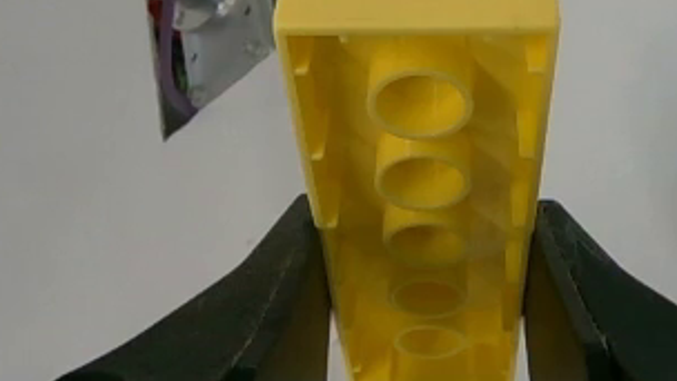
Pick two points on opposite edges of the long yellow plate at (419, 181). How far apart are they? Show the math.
Physical span ≈ 3.0 cm
Edges: (306, 179), (537, 179)
Span in the image = 537 - 306 = 231 px
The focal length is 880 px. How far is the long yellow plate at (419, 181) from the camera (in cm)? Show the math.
Depth = focal length × physical span / span in the image = 880 × 3.0 / 231 = 11.4 cm
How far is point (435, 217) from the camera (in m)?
0.124
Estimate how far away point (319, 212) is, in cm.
12.0
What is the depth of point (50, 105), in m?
0.746
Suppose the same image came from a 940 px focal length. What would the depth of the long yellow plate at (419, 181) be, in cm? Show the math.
Depth = focal length × physical span / span in the image = 940 × 3.0 / 231 = 12.2 cm
